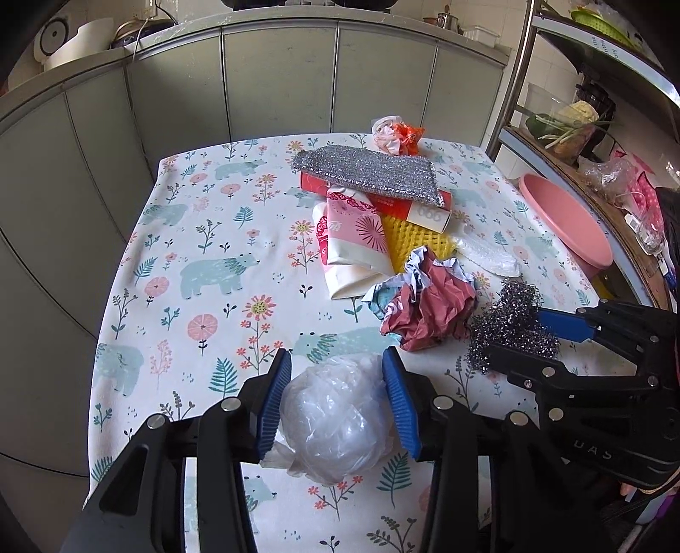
I'd like the distance from the camera to the surface at [249, 423]. Roughly is fine. By my estimate, the surface at [249, 423] is 73 millimeters from the camera.
Based on this photo, what's the distance between the surface at [410, 474] and the surface at [189, 401]? Roughly is fine. The 3D distance between the surface at [410, 474] and the surface at [189, 401] comes to 135 millimeters.
which one is more distant the surface at [554, 343] or the surface at [272, 461] From the camera's viewpoint, the farther of the surface at [554, 343] and the surface at [272, 461] is the surface at [554, 343].
How far off is the surface at [434, 126] from whoever took this picture? Roughly is fine. The range from the camera to the surface at [434, 126] is 954 millimeters.
Which has the lower depth value, the surface at [469, 172] or the surface at [189, 401]? Of the surface at [189, 401] and the surface at [469, 172], the one nearer the lens is the surface at [189, 401].
How far off is the surface at [410, 474] from whoever took this picture? Roughly is fine. The picture puts the surface at [410, 474] at a depth of 115 millimeters.
